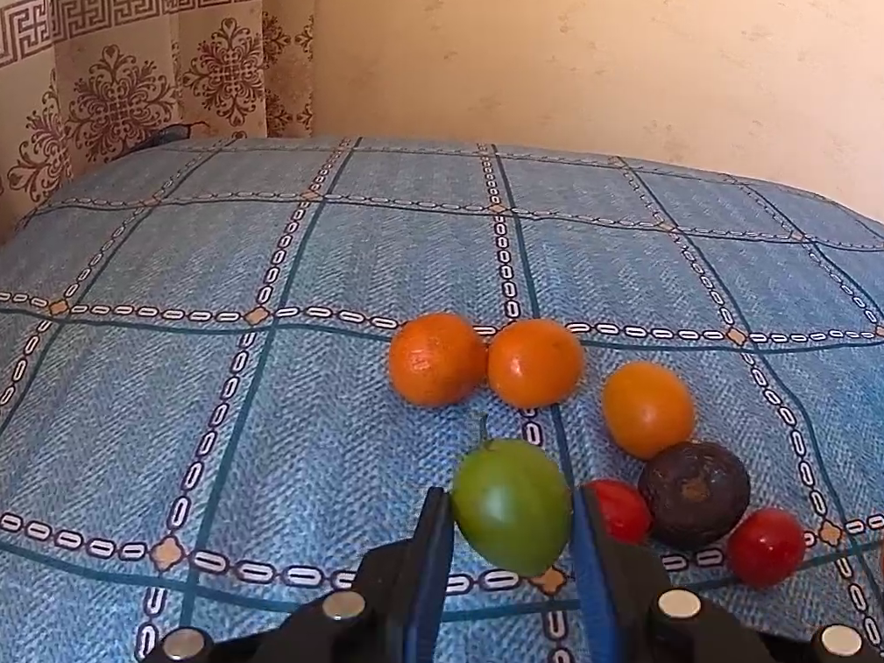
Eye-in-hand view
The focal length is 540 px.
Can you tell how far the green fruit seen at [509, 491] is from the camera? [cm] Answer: Roughly 11.1 centimeters from the viewpoint.
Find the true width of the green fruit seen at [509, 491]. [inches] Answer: 1.1 inches
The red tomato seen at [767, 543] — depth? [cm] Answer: 16.1 centimeters, roughly.
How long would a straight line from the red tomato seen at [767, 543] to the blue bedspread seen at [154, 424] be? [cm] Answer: About 23.4 centimeters, straight-line.
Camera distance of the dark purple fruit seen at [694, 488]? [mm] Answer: It's 176 millimeters away.
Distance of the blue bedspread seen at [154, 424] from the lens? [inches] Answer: Roughly 7.1 inches.
